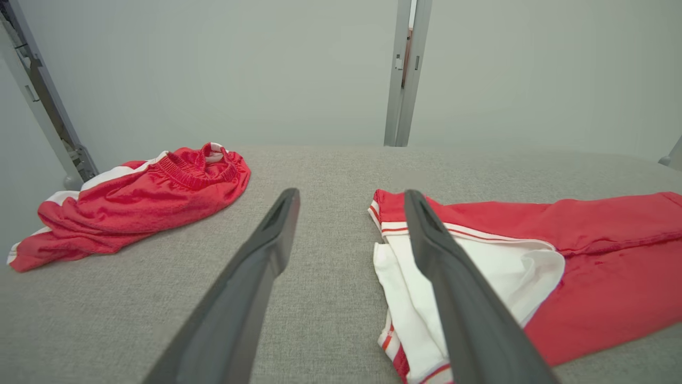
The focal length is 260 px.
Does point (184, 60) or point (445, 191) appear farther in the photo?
point (184, 60)

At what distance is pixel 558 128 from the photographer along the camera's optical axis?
2.623ft

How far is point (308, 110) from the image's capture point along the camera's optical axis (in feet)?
2.52

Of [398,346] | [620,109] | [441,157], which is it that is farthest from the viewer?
[620,109]

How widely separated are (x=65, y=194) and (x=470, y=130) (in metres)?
0.91

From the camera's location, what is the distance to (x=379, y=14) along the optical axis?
64.1 centimetres

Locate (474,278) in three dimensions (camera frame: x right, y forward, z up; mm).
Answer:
(36, 69, -26)

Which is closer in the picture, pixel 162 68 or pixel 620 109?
pixel 162 68

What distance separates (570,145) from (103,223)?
1.16 m

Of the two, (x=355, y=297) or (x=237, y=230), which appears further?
(x=237, y=230)

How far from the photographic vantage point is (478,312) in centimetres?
6.2

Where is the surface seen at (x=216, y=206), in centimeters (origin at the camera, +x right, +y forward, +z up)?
(-15.0, 31.2, -2.9)

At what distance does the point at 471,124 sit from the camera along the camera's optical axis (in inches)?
31.17

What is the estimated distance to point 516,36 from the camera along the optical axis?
26.16 inches

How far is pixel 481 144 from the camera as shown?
828 mm

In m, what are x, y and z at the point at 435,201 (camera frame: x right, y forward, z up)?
(0.124, 0.339, -0.024)

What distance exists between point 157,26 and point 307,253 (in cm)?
74.4

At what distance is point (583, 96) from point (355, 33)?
703 mm

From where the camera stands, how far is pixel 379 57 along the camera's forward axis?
27.29 inches

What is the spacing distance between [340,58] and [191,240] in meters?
0.59

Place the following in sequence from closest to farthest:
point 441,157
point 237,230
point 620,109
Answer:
point 237,230, point 441,157, point 620,109

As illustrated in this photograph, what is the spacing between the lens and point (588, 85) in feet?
2.39

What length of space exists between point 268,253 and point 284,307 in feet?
0.56
